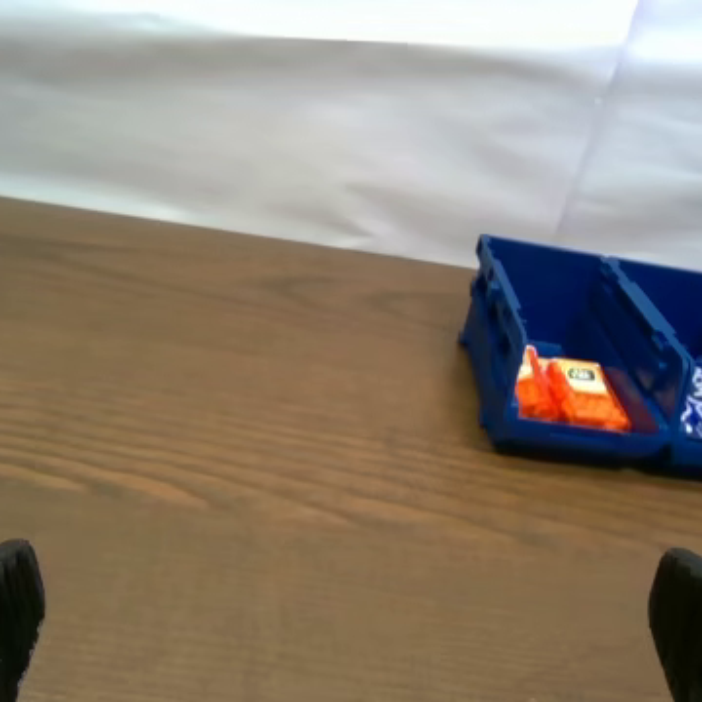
Question for the scene: gripper goes 50 cm ahead in its facing direction — is the distant tray @ (492, 334) still beyond it?
Nope.
Figure out whether the distant tray @ (492, 334) lies left or right of the hand. Tell me briefly.
Right, judging by the image.
